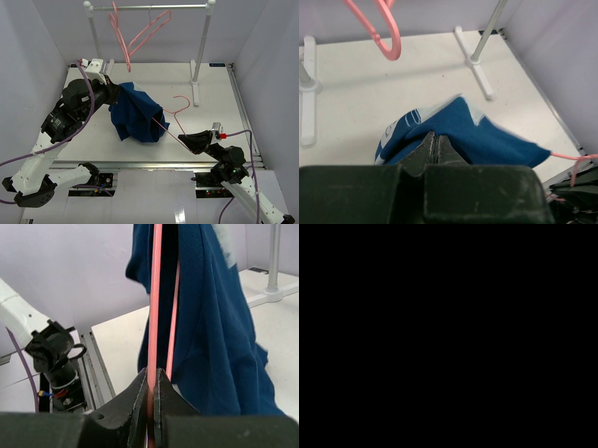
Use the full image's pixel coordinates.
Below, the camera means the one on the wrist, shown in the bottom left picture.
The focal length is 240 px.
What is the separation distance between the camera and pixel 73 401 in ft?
1.69

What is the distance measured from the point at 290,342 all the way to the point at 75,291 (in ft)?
2.15

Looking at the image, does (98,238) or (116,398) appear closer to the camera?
(116,398)

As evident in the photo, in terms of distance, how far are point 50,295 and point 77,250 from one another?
16.8cm

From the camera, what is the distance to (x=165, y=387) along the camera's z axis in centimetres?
10.7

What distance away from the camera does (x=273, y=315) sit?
617 mm

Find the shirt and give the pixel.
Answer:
(211, 318)

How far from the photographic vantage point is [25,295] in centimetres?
76.5

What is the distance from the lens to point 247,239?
3.075ft

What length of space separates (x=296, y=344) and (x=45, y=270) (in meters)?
0.72

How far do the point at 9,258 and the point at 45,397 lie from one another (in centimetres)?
43.2

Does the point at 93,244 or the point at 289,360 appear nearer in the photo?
the point at 289,360

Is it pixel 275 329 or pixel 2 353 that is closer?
pixel 275 329

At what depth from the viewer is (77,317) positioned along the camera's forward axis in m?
0.85

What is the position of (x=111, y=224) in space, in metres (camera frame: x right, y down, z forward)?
(-0.118, -0.349, 0.765)

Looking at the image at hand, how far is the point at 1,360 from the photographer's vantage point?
0.78 metres

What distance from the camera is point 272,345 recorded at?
512 millimetres

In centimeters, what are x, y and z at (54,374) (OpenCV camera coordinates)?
(-20.7, 8.5, 52.6)
